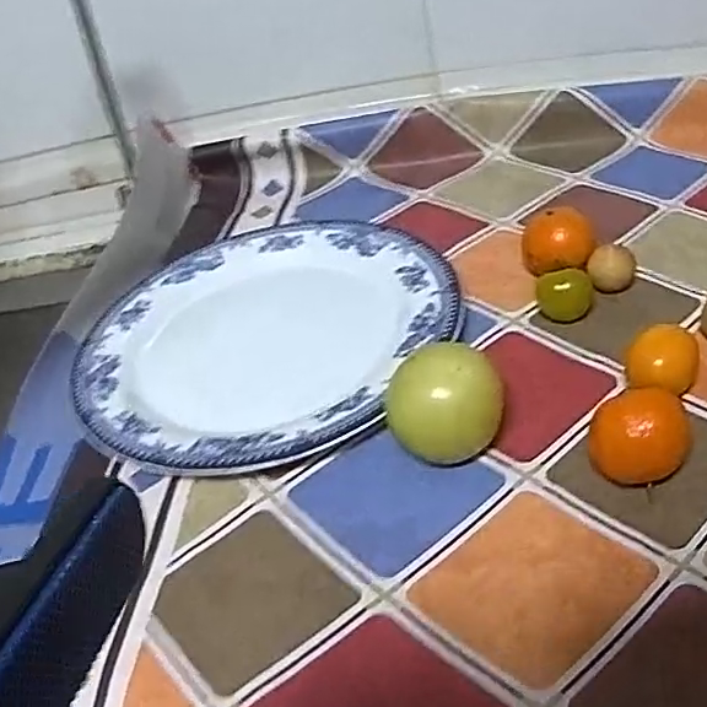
1. Of the big green fruit near column 446, row 398 and the orange near column 637, row 442, how many sit further left in the photo than the orange near column 637, row 442: none or one?
one
2. If someone behind the camera can't find the big green fruit near column 446, row 398, should I say check to the left or right of the orange near column 637, row 442?
left
